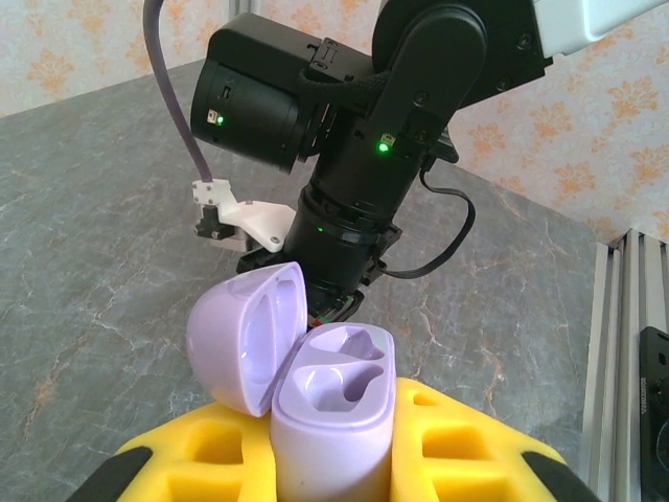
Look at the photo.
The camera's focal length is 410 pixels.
distance from camera to the point at (600, 162): 58 centimetres
spatial distance the point at (92, 439) to the point at (600, 162): 67 centimetres
the point at (526, 99) camera depth: 58 centimetres
the point at (238, 138) camera depth: 22 centimetres
the point at (175, 71) z-depth: 67 centimetres
the point at (282, 220) distance to camera: 29 centimetres
